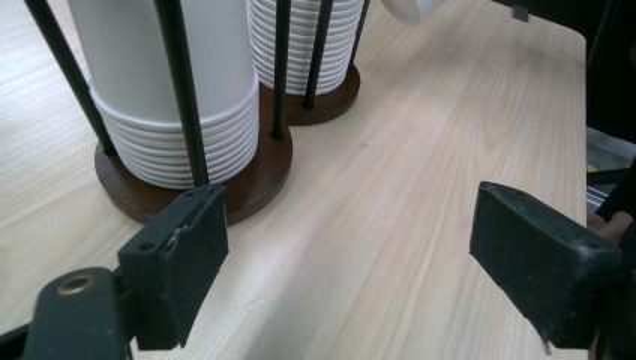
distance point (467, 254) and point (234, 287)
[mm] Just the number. 126
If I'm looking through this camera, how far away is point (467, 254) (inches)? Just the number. 7.1
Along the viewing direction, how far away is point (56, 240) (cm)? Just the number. 15.2
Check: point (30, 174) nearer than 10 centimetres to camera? No
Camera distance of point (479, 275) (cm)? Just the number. 17.4
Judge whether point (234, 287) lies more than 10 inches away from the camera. No
